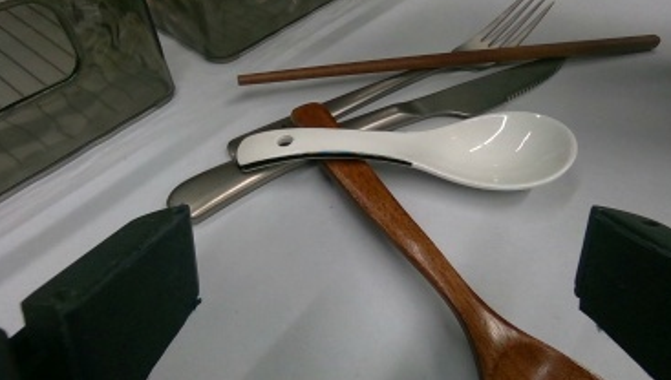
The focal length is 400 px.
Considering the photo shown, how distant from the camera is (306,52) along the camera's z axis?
0.219m

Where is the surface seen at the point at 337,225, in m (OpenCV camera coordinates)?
(0.001, 0.014, 0.152)

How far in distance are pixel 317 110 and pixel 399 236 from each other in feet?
0.219

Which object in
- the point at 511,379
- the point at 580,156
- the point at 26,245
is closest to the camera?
the point at 511,379

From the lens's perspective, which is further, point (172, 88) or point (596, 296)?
point (172, 88)

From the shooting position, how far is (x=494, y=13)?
0.839 ft

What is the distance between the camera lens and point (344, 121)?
18.0 cm

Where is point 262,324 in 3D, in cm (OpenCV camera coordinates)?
(-2.3, 4.3, 12.8)

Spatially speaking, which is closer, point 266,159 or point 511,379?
point 511,379

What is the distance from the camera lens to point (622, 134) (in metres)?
0.190

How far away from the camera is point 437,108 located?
0.189 meters

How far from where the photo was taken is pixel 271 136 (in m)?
0.156

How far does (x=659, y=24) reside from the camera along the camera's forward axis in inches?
10.11

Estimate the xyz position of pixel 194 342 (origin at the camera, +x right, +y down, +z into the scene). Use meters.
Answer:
(-0.044, 0.047, 0.124)

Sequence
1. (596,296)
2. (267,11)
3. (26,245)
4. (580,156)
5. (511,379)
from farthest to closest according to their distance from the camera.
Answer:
(267,11)
(580,156)
(26,245)
(511,379)
(596,296)

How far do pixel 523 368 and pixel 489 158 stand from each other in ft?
0.273

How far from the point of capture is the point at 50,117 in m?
0.150

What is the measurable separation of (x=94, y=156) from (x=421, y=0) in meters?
0.213

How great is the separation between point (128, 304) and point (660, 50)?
31.1cm

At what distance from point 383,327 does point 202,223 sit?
0.076 meters

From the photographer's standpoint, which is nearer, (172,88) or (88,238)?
(88,238)

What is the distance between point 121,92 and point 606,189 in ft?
0.693

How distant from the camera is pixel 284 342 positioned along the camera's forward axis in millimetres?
125
